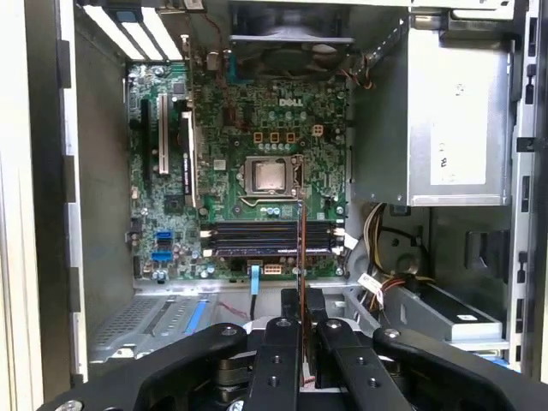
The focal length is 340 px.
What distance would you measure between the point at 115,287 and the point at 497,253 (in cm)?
34.7

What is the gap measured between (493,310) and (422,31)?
0.743 feet

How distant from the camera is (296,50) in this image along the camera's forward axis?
0.873 feet

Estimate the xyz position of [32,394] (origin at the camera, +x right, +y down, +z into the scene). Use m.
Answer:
(-0.164, 0.126, 0.228)

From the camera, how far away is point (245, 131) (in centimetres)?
38.1

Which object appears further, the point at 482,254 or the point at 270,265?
the point at 270,265

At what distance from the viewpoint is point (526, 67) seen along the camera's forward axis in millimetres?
241

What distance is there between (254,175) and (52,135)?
204mm

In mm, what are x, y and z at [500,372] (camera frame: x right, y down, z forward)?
(57, 41, 84)

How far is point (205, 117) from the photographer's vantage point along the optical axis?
0.381 metres

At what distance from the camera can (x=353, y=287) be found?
0.408m

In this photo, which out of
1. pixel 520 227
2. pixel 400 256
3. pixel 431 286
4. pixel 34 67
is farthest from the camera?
pixel 400 256

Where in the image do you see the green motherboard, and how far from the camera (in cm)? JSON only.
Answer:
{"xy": [231, 138], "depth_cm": 38.4}

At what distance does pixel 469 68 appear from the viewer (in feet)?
0.814

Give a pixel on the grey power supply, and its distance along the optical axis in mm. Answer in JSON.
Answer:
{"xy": [449, 120], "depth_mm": 250}

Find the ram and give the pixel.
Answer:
(302, 244)

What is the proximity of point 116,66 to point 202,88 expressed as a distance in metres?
0.091

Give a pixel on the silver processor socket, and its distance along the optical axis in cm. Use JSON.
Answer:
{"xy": [270, 173], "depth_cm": 38.3}

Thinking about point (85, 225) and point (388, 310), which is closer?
point (85, 225)

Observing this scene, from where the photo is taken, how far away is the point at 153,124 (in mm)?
374

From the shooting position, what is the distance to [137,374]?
0.086 meters
